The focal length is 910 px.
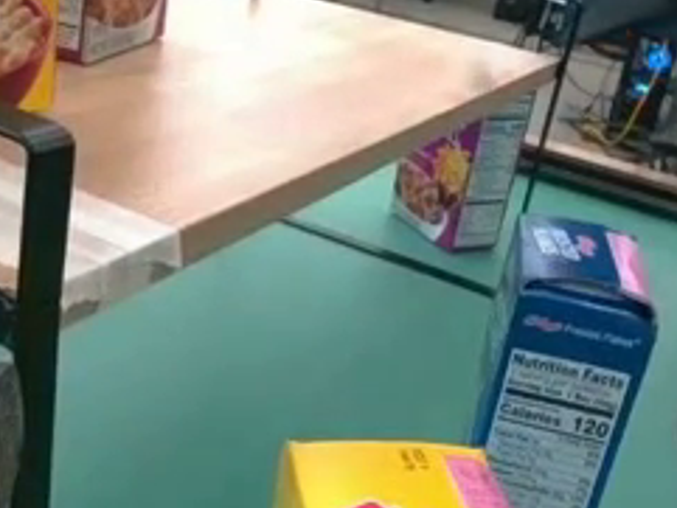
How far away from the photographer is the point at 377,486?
17.3cm

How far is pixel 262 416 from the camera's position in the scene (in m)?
0.409

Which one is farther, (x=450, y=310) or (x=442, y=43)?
(x=450, y=310)

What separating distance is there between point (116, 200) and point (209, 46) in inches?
7.18

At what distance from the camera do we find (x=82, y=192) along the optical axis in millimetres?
219

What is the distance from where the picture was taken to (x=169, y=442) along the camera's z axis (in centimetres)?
37.9

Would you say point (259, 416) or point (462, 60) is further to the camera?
point (462, 60)

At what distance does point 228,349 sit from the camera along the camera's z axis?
455 mm

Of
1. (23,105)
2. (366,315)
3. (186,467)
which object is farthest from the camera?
(366,315)

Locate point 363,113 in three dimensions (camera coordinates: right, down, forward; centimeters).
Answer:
(0.8, -5.0, 32.8)

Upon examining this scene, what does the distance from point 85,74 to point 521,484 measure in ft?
0.671

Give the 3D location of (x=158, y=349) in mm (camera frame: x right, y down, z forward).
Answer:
(-89, 47, 443)

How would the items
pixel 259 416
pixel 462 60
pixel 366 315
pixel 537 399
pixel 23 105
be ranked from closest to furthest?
pixel 23 105 → pixel 537 399 → pixel 259 416 → pixel 462 60 → pixel 366 315

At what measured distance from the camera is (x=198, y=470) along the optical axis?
36.6 cm

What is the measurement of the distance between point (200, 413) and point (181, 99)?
15.7cm

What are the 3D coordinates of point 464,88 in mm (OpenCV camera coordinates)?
(53, -71, 392)

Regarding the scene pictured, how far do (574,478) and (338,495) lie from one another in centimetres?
15.3

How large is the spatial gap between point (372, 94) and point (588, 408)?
14.3 cm

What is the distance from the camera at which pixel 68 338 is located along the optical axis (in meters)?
0.440

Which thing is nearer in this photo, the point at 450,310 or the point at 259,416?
the point at 259,416

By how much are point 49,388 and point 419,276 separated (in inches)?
16.36

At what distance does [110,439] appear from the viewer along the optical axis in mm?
374

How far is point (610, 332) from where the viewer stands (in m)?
0.277
